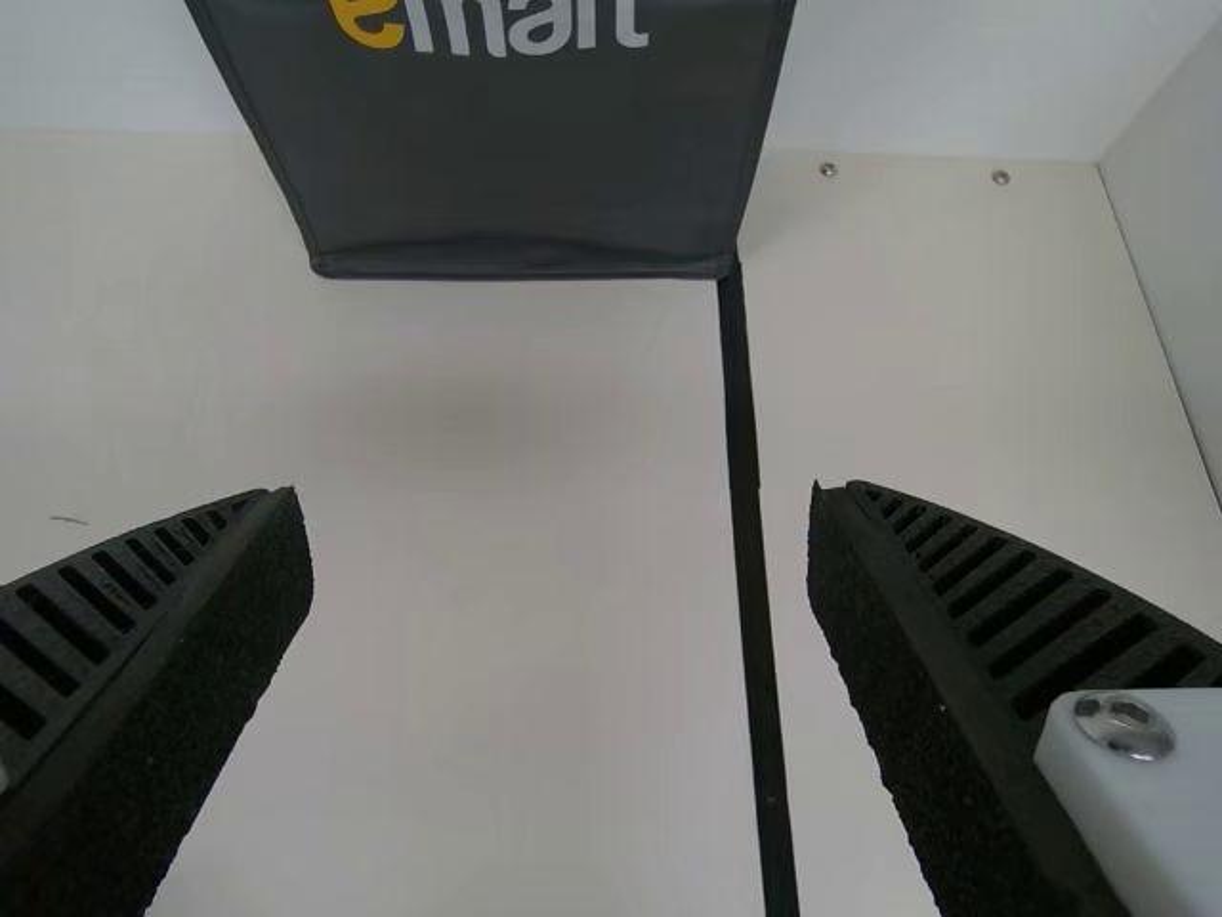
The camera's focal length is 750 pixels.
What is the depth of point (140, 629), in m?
0.079
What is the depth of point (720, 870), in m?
0.382
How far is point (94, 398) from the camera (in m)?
0.478
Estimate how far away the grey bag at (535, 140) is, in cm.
43.0
